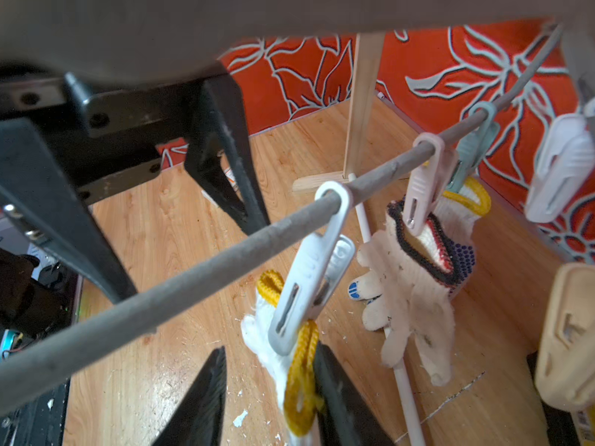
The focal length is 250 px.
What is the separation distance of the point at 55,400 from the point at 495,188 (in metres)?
0.75

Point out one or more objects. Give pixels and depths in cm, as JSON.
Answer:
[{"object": "yellow cuff", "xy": [301, 370], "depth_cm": 8.9}]

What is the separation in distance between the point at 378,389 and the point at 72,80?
37.6 centimetres

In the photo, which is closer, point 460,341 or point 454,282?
point 454,282

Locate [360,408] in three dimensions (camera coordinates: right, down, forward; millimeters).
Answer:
(16, 45, 68)

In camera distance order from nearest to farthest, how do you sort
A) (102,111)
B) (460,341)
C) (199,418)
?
(199,418) → (102,111) → (460,341)

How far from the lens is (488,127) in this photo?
7.64 inches

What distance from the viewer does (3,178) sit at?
0.07 metres

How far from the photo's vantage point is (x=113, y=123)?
9.9 cm

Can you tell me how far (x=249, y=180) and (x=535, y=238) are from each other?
0.46 meters

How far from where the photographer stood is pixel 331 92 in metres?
0.67

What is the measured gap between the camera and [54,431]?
0.30m

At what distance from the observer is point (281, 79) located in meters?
0.59

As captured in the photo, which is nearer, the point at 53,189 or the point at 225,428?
the point at 53,189

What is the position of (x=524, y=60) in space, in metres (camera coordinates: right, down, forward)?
(0.308, -0.209, 0.376)

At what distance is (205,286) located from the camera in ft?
0.21

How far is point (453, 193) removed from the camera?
0.722 ft
